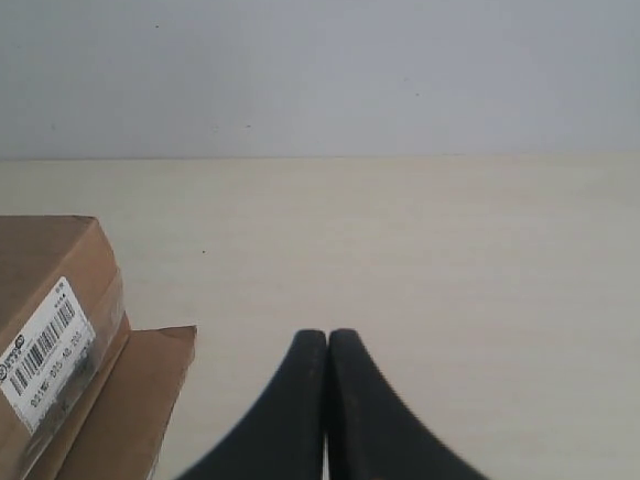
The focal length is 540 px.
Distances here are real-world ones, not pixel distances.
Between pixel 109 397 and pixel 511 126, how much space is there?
538 millimetres

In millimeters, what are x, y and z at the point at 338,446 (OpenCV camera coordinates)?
(3, 33, 90)

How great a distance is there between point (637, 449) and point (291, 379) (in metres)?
0.32

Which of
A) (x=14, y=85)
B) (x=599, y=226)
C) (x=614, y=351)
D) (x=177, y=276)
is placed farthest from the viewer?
(x=14, y=85)

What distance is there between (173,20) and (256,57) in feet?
0.32

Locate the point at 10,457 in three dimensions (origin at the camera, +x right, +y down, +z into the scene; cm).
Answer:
(-14.6, 10.3, 26.4)

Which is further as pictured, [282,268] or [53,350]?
[282,268]

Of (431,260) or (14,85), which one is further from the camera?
(14,85)

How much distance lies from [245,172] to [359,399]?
59.9 cm

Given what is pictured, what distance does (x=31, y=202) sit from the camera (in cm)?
61.5

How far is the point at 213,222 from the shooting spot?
564 millimetres

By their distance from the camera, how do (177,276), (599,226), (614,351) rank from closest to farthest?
(614,351)
(177,276)
(599,226)

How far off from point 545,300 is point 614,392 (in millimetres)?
97

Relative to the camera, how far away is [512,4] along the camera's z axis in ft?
1.91

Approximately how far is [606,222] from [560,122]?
17.1 centimetres

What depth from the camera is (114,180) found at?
2.155ft

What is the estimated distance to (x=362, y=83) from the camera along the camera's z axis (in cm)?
63.8

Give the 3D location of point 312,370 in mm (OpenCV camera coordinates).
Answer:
(-1, 23, 96)

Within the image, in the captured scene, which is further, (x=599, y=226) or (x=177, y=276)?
(x=599, y=226)

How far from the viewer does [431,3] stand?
0.58 metres

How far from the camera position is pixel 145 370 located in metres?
0.39

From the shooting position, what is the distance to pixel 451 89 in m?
0.64

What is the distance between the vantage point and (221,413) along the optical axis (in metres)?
0.36
